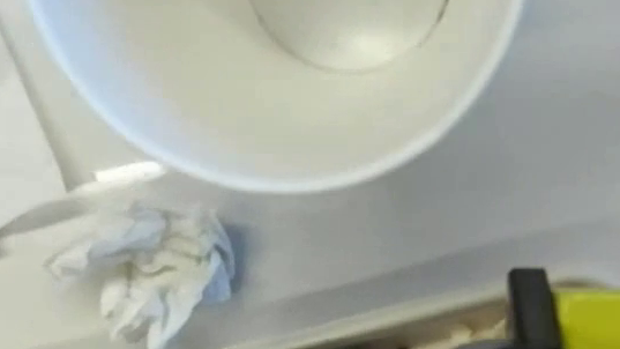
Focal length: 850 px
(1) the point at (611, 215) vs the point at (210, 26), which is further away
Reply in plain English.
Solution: Of the point at (611, 215) and the point at (210, 26), the camera is farther from the point at (611, 215).
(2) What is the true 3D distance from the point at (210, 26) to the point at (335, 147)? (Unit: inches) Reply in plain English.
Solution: The point at (335, 147) lies at a distance from the point at (210, 26) of about 2.6in.
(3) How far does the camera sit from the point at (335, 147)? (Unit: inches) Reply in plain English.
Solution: The point at (335, 147) appears at a camera distance of 6.9in.
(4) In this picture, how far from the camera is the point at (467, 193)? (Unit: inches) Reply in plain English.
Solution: Looking through the camera, the point at (467, 193) is about 10.5in away.
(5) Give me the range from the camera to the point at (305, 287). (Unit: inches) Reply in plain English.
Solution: In camera coordinates, the point at (305, 287) has a depth of 11.1in.
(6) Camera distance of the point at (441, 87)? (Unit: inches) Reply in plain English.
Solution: From the lens, the point at (441, 87) is about 6.7in away.
